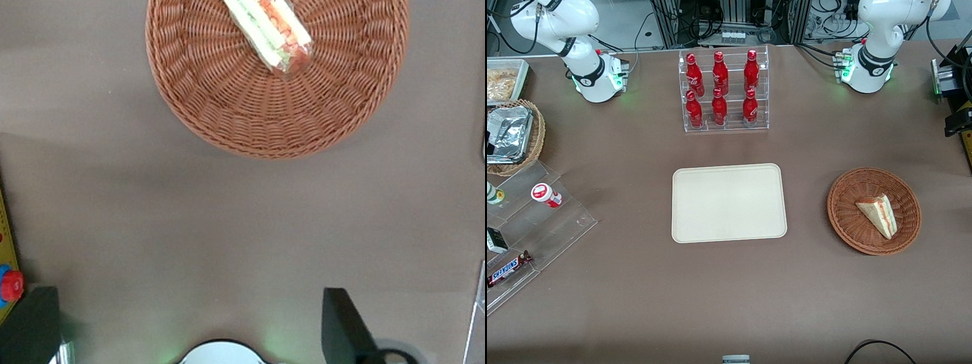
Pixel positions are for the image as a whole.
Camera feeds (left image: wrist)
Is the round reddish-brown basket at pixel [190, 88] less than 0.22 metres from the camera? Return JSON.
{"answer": false}

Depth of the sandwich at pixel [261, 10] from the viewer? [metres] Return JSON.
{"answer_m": 0.443}

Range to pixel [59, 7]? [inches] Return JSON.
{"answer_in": 20.7}

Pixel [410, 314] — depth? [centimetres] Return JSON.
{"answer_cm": 72.6}

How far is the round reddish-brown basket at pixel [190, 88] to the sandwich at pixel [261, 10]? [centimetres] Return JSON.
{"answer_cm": 14.5}

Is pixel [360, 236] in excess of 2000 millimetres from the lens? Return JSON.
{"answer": false}

